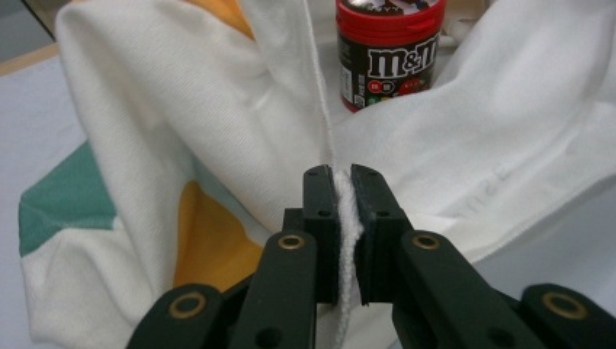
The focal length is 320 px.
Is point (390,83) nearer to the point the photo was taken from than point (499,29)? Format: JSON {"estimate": false}
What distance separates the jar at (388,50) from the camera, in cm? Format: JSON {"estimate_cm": 17.7}
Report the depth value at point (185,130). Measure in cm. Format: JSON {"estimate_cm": 13.2}
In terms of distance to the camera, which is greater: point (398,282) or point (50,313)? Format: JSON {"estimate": "point (50,313)"}
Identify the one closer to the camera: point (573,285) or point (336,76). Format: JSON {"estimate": "point (573,285)"}
